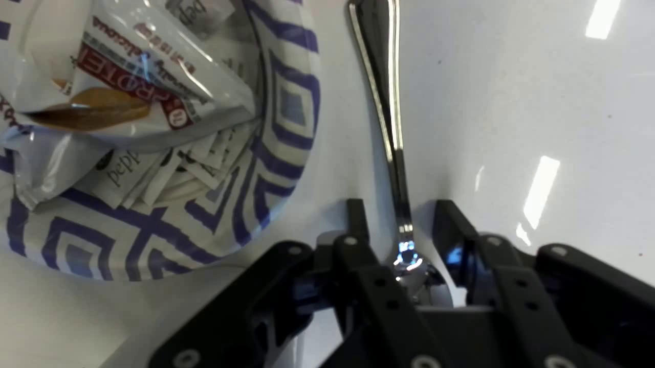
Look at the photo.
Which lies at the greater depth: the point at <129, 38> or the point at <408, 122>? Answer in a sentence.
Of the point at <129, 38> and the point at <408, 122>, the one farther from the camera is the point at <408, 122>.

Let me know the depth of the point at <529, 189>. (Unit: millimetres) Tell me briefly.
The camera depth at the point at <529, 189> is 165 millimetres.

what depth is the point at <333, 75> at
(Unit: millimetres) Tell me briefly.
The depth of the point at <333, 75> is 156 millimetres.

